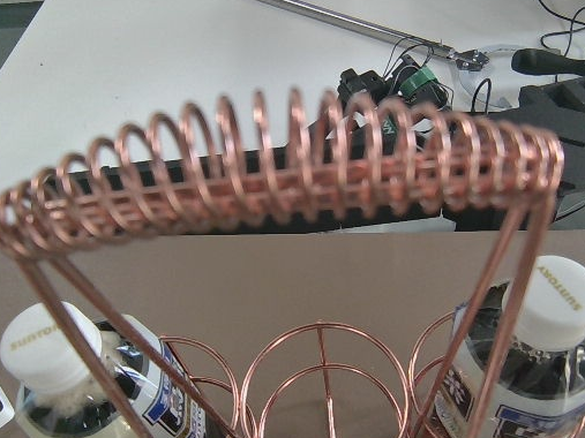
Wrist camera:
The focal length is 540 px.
> Camera distance of the spot at pixel column 219, row 214?
84 mm.
> Roughly how far is the spot at pixel column 406, row 17 from the spot at pixel column 263, row 311 in the actual scene?
636 mm.
> Estimate the distance between the camera and the spot at pixel column 411, row 134.
85 mm.
> How far is the spot at pixel column 406, row 17 from me, looking through this camera?
877 mm.
